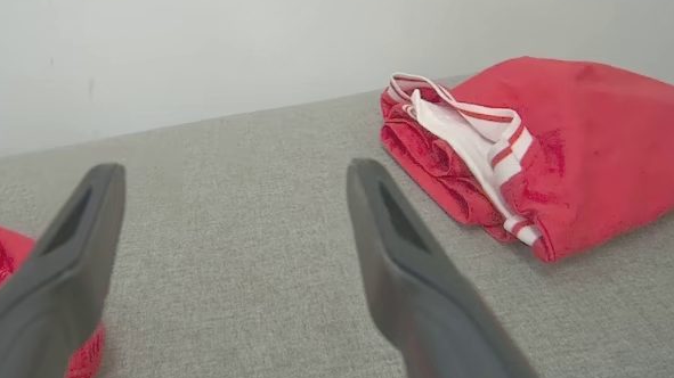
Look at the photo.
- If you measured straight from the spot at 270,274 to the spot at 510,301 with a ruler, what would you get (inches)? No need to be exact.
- approximately 4 inches
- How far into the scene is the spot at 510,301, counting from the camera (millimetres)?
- approximately 267 millimetres
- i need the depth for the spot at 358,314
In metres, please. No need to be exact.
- approximately 0.26 metres
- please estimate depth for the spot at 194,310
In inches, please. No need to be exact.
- approximately 10 inches
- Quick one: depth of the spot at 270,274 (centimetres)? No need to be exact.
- approximately 28 centimetres
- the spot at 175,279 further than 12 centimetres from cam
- yes
